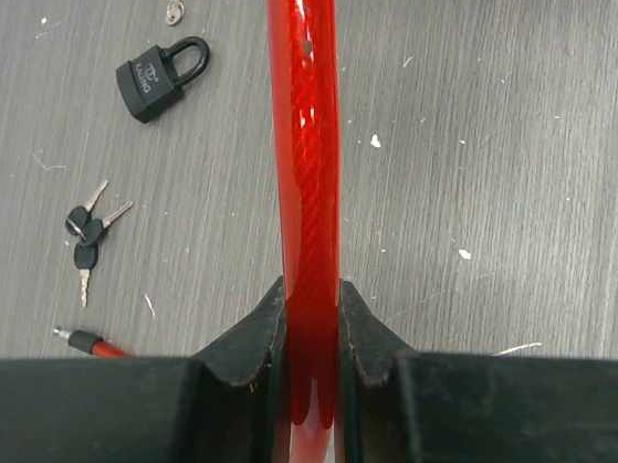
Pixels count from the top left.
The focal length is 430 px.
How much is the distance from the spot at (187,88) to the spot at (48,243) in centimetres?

It comes to 21.6 centimetres.

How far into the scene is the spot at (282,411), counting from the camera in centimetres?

The camera is 9.3 centimetres from the spot at (282,411).

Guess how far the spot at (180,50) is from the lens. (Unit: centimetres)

40.0 centimetres, roughly.

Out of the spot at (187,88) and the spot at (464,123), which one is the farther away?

The more distant is the spot at (187,88).

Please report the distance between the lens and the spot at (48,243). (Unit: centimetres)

Somewhere near 44.5 centimetres.

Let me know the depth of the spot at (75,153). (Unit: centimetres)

Estimated at 44.6 centimetres.

